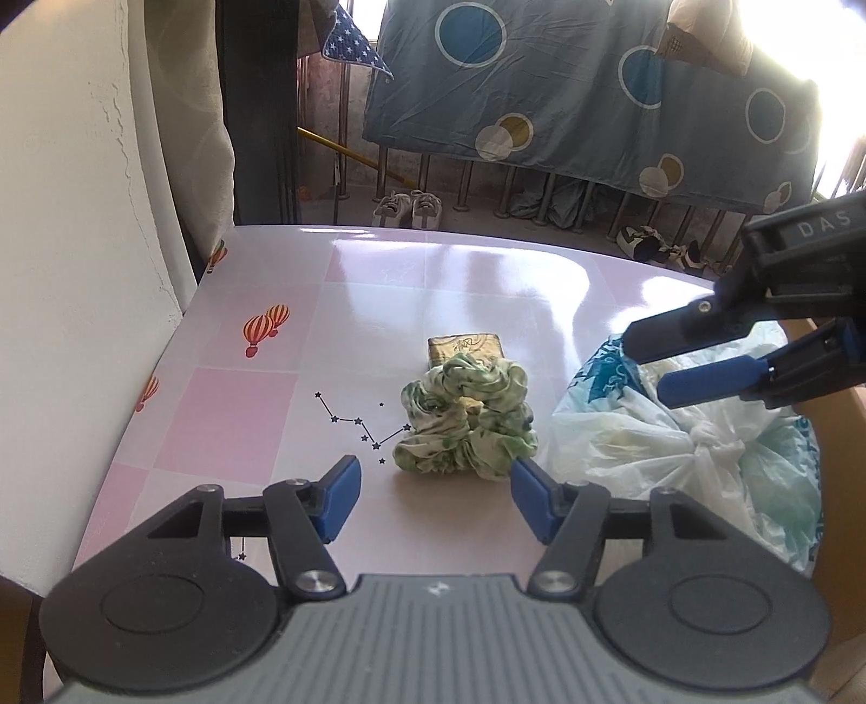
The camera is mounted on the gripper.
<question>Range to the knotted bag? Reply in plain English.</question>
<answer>The knotted bag sits about 0.183 metres away.</answer>
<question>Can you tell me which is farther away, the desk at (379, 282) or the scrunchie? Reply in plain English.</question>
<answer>The desk, by depth.</answer>
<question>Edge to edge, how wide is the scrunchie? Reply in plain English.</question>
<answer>Roughly 0.076 metres.</answer>
